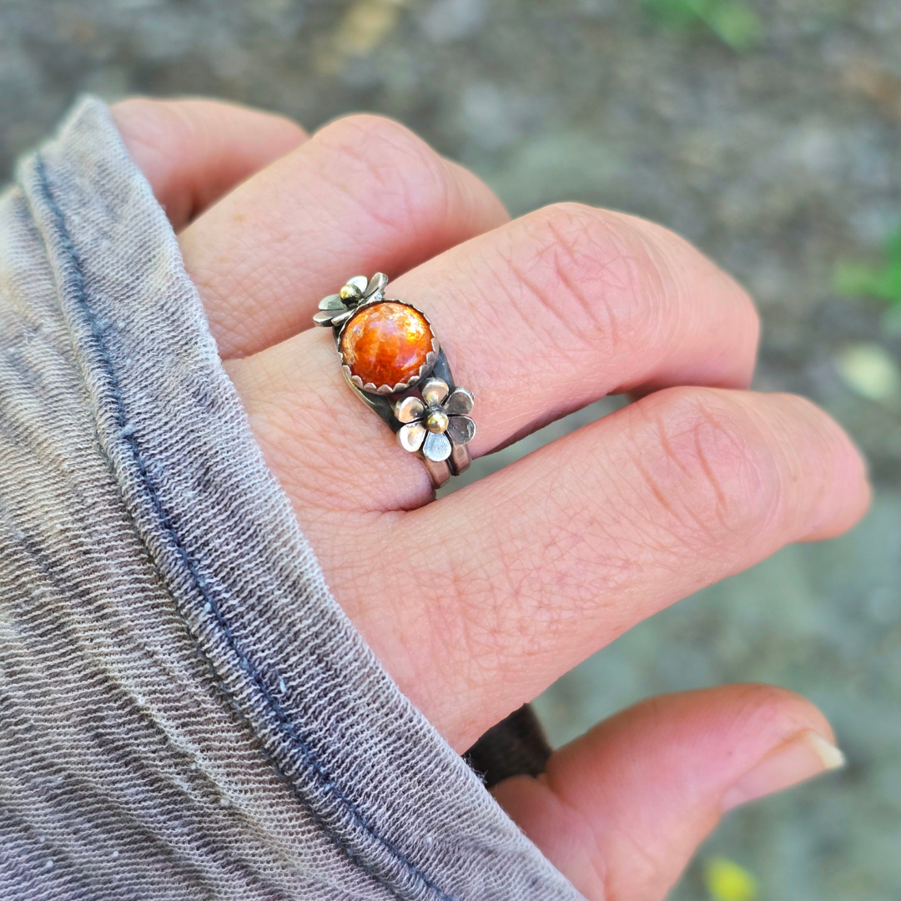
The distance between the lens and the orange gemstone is 11.4 cm.
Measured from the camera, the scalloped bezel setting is 11.5 cm away.
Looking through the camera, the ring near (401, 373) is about 11.5 cm away.
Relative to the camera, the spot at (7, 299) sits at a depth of 12.2 cm.
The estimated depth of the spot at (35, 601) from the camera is 10.7 cm.
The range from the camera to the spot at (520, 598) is 11.5 cm.
